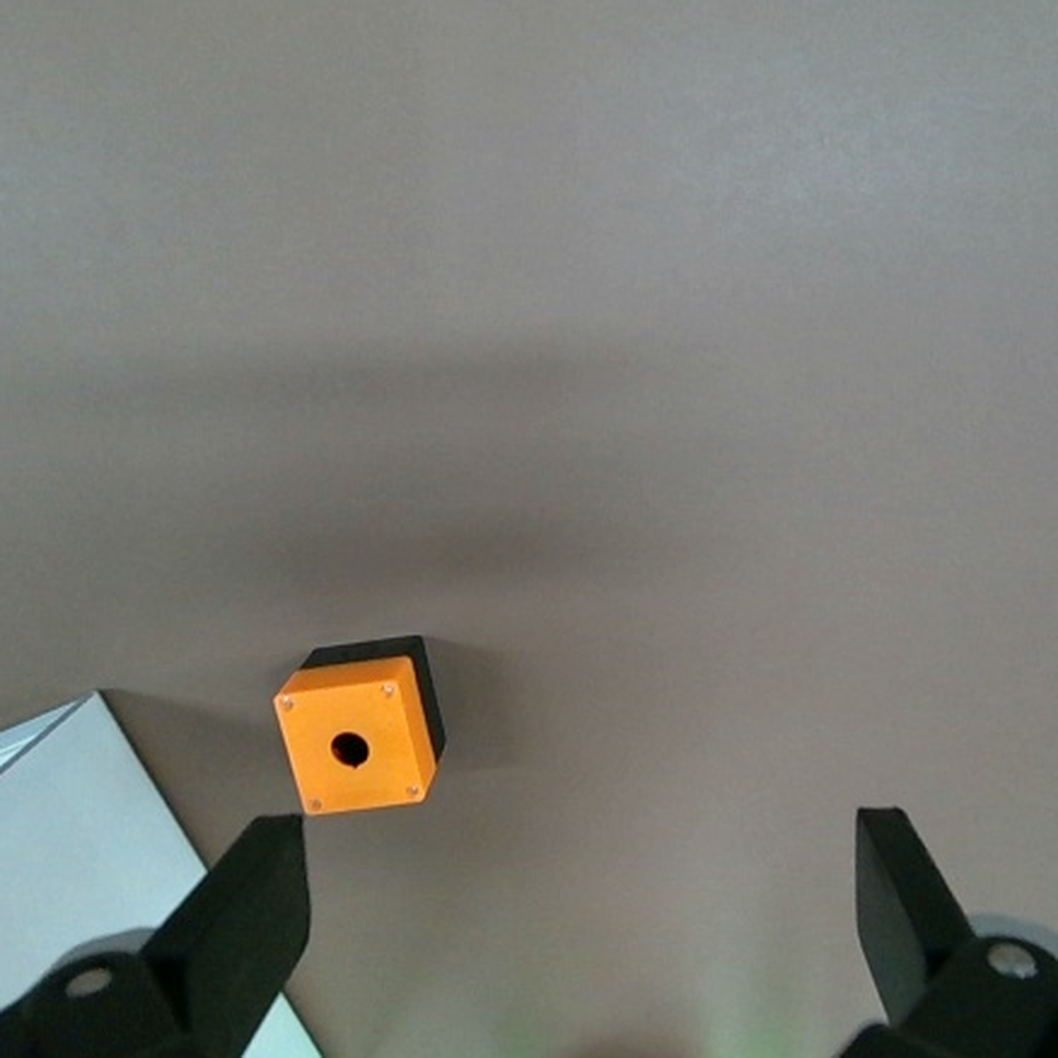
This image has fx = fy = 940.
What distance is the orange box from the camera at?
Approx. 20.4 inches
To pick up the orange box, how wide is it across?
Approx. 3.5 inches
